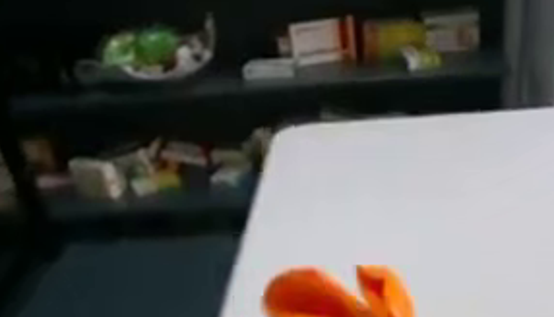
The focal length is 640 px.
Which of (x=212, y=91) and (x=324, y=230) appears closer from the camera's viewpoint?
(x=324, y=230)

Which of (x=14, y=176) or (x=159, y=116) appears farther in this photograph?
(x=159, y=116)

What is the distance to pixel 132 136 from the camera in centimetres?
213.6

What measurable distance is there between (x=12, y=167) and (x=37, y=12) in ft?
1.542

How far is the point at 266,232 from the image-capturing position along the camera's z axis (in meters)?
0.497

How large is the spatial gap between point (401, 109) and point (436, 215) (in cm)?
149.8

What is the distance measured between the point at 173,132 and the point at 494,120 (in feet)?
5.267

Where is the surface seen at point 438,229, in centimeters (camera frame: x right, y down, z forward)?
(12.0, 5.2, 46.1)

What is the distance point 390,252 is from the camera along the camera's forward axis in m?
0.446

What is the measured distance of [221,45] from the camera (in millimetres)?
1945

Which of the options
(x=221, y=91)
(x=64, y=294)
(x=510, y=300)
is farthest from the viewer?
(x=64, y=294)

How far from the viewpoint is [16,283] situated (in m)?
1.981

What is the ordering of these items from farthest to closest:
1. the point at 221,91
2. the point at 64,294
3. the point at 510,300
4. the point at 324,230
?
the point at 64,294 > the point at 221,91 > the point at 324,230 > the point at 510,300

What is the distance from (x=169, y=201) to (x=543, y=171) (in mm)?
1600

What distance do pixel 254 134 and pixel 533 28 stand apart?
34.49 inches

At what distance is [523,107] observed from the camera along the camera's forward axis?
1769mm

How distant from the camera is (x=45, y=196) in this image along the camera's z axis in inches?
81.98

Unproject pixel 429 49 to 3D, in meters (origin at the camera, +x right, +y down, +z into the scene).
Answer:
(0.418, -0.298, 1.739)

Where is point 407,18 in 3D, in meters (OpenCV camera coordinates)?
(0.371, -0.393, 1.805)

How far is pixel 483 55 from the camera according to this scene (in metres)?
1.716

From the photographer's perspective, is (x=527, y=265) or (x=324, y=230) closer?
(x=527, y=265)

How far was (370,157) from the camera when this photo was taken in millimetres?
576

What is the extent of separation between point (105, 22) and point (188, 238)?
0.693 metres
